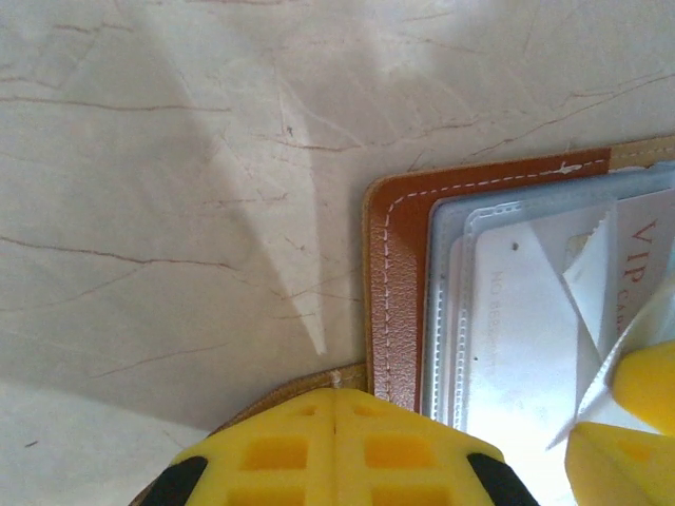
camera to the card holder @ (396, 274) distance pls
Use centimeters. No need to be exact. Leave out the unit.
8

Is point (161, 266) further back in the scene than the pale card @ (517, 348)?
nope

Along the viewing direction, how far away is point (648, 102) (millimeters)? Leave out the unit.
93

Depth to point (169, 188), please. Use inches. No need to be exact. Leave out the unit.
3

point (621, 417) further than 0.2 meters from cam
nope

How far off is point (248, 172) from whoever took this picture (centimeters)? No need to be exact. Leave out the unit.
7

